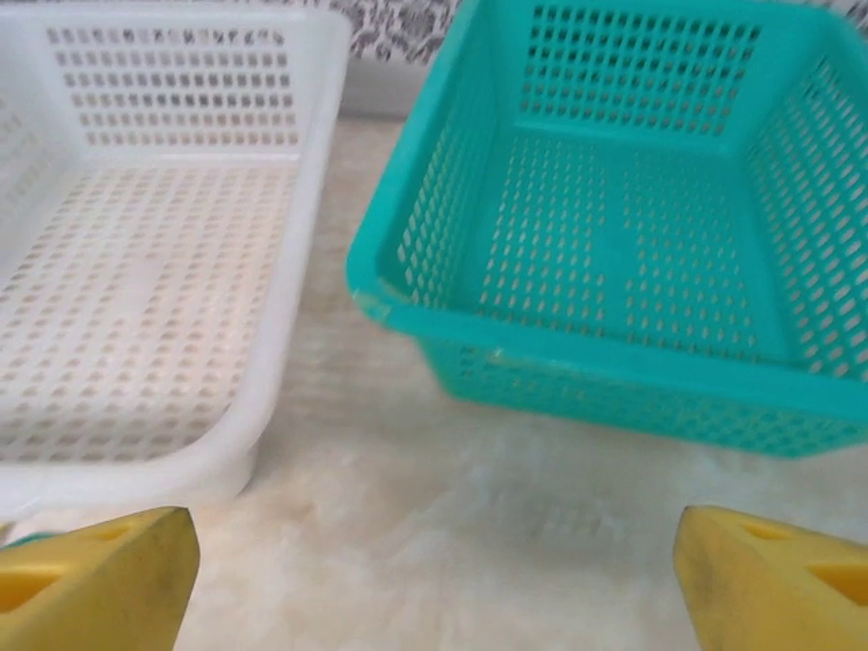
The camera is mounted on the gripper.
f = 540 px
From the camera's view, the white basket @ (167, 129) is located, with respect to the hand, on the left.
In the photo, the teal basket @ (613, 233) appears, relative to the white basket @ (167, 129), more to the right.
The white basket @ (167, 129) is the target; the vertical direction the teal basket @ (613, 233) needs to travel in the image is up.
